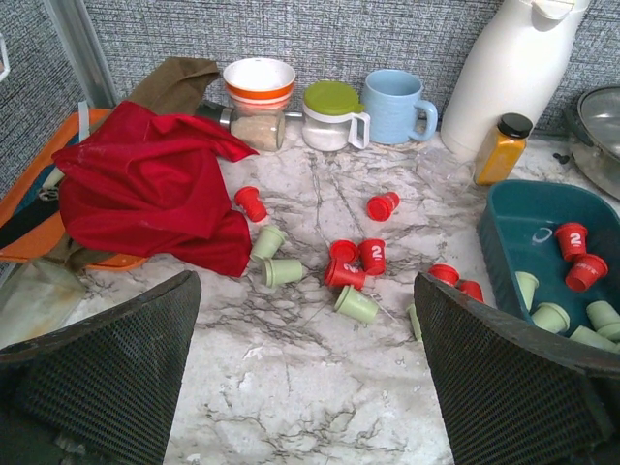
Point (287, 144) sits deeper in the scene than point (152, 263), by 15.6 cm.
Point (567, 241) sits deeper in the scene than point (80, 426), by 41.8 cm.
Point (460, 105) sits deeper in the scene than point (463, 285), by 13.4 cm.
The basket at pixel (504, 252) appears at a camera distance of 42.4 cm.
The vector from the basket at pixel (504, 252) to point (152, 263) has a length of 41.4 cm.
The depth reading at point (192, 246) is 45.7 cm.
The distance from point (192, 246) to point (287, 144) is 25.2 cm.
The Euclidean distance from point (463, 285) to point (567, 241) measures 16.8 cm.
